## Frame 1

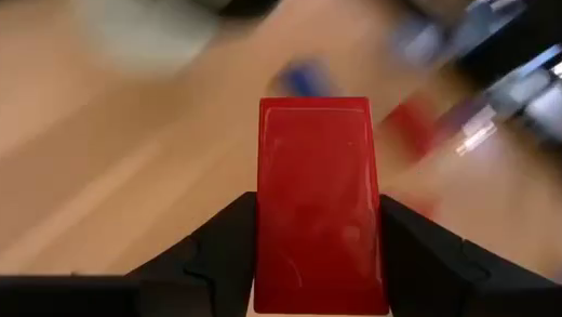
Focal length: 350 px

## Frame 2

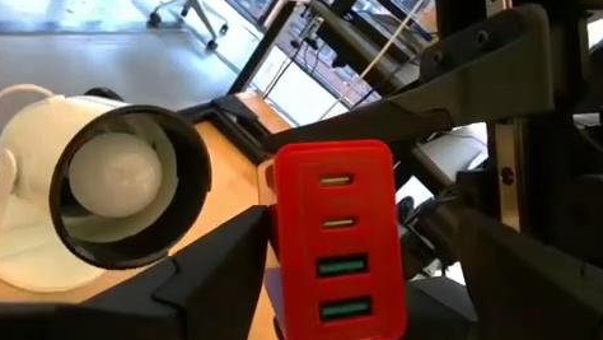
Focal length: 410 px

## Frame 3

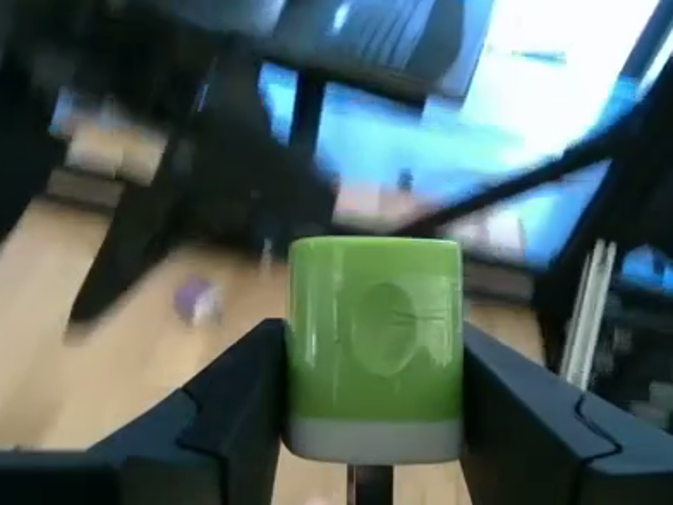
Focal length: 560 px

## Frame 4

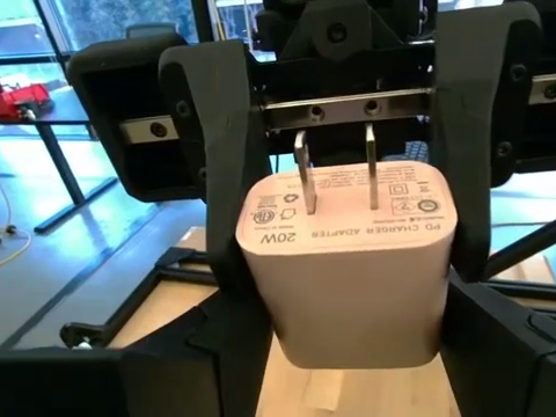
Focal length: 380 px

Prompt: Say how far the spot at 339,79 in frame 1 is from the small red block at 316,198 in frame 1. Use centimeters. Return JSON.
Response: {"value_cm": 28.5}

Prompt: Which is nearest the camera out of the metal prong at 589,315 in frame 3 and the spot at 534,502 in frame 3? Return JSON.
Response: {"value": "spot at 534,502 in frame 3"}

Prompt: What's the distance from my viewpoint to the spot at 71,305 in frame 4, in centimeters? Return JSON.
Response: {"value_cm": 211.0}

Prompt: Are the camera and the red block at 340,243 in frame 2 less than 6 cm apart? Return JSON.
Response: {"value": false}

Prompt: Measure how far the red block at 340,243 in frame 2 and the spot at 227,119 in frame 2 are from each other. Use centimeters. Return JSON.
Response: {"value_cm": 57.7}

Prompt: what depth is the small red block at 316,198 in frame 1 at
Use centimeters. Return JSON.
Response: {"value_cm": 9.5}

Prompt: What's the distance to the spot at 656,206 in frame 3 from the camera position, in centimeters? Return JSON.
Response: {"value_cm": 50.0}

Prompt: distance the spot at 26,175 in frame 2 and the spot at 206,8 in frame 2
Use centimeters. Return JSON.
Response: {"value_cm": 310.2}

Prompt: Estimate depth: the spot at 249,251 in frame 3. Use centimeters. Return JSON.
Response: {"value_cm": 61.6}

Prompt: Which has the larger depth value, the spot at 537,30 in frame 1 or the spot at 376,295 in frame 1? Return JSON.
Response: {"value": "spot at 537,30 in frame 1"}

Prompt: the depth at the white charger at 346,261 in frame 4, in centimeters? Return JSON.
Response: {"value_cm": 6.7}

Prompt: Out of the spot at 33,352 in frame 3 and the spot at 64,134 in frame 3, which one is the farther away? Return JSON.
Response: {"value": "spot at 33,352 in frame 3"}

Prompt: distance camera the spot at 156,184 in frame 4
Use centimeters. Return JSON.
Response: {"value_cm": 16.4}

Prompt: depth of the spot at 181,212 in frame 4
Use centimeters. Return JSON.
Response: {"value_cm": 284.1}

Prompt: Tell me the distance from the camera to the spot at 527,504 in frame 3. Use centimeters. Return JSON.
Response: {"value_cm": 7.2}

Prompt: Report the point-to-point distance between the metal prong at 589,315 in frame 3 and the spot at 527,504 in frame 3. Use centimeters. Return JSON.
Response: {"value_cm": 51.3}

